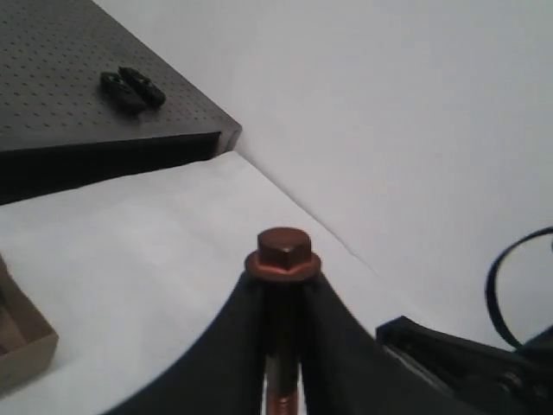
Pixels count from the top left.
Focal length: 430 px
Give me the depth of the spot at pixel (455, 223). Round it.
Roughly 26 inches.
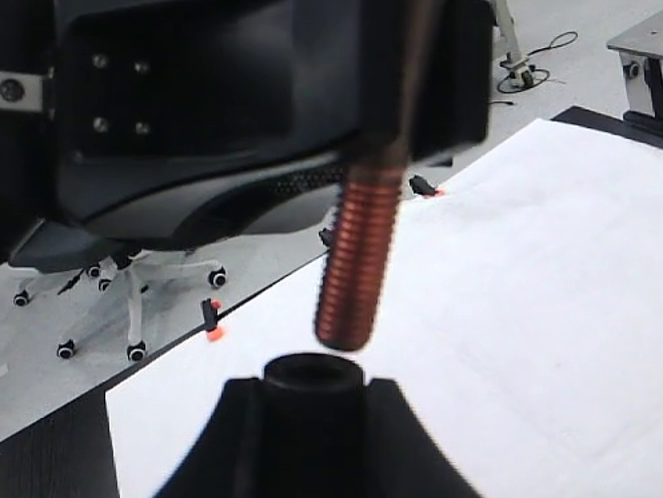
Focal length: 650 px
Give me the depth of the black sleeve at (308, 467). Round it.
Roughly 4 inches.
